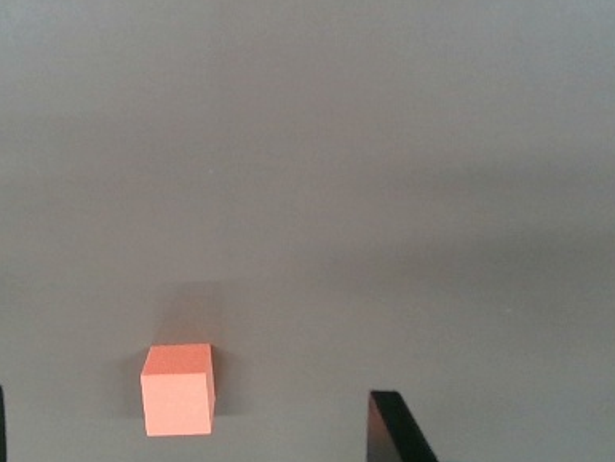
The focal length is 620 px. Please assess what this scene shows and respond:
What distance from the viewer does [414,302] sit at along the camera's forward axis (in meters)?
0.622

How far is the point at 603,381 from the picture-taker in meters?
0.665

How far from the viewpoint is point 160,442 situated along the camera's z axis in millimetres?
645

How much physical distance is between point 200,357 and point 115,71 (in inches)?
11.01

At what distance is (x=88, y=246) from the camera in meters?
0.575

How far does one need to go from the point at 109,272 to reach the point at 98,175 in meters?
0.097

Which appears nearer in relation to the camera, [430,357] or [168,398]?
[168,398]

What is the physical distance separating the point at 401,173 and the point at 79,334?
35.0cm

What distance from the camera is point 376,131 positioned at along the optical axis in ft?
1.864

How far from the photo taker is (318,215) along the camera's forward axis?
587 mm

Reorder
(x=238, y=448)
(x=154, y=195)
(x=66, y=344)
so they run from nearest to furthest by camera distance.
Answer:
(x=154, y=195) < (x=66, y=344) < (x=238, y=448)

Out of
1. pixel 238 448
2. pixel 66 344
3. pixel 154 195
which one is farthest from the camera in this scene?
pixel 238 448

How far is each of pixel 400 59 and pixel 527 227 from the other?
0.201m

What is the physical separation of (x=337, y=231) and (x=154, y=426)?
249mm

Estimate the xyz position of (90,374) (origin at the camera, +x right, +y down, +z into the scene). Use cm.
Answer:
(-21.9, 14.5, 61.5)

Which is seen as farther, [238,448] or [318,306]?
[238,448]

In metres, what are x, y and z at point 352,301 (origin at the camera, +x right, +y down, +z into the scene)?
(0.042, 0.067, 0.616)

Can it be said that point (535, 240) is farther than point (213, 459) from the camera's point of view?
No

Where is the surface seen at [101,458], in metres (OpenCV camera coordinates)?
(-0.216, 0.237, 0.645)

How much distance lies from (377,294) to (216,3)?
31.2cm

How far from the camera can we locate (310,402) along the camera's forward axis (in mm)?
645

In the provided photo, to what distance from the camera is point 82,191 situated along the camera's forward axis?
55.9 centimetres

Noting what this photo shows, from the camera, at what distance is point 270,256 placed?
0.595m
